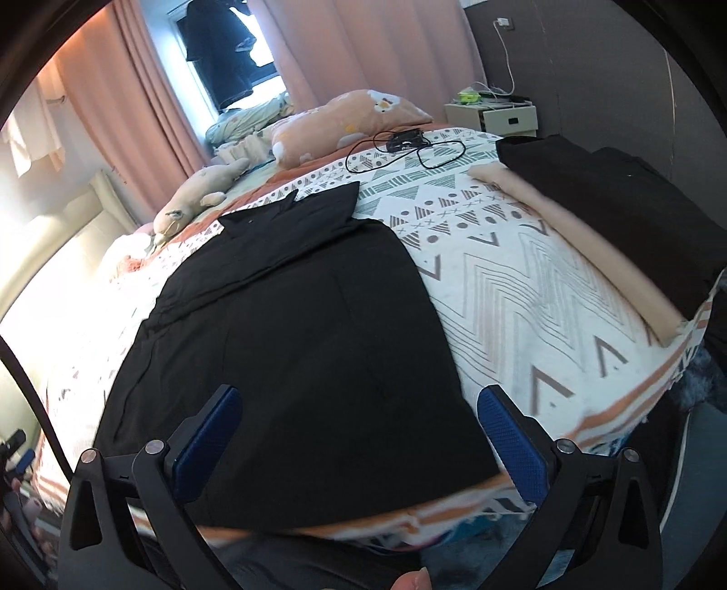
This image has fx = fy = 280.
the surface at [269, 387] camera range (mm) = 274
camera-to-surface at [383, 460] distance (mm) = 195
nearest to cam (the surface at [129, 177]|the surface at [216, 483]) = surface at [216, 483]
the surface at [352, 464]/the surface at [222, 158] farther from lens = surface at [222, 158]
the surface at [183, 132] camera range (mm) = 1213
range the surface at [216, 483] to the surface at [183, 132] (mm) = 1784
